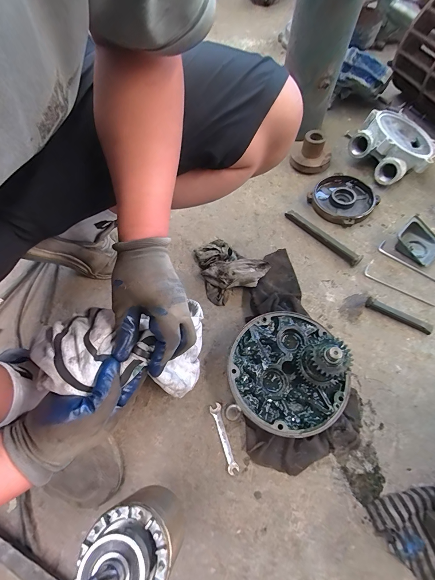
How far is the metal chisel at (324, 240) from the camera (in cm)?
67.7
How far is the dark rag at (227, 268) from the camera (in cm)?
63.6
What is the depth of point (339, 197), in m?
0.729
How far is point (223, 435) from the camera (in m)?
0.488
